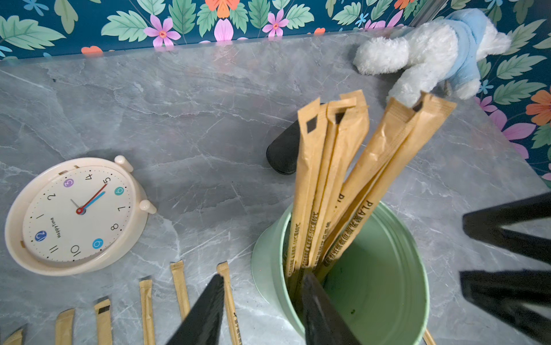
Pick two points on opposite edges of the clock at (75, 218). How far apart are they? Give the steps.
Real size ~ 13.0 cm
Opposite edges: (47, 169), (103, 267)
Size in pixels = sqrt((103 - 47)**2 + (267 - 169)**2) = 113 px
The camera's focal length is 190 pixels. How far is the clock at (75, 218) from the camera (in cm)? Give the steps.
Distance = focal length * real size / size in pixels = 190 * 13.0 / 113 = 21.9 cm
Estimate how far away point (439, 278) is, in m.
0.295
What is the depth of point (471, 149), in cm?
41.6
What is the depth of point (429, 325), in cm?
26.7
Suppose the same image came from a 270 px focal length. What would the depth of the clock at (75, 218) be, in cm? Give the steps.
Distance = focal length * real size / size in pixels = 270 * 13.0 / 113 = 31.1 cm
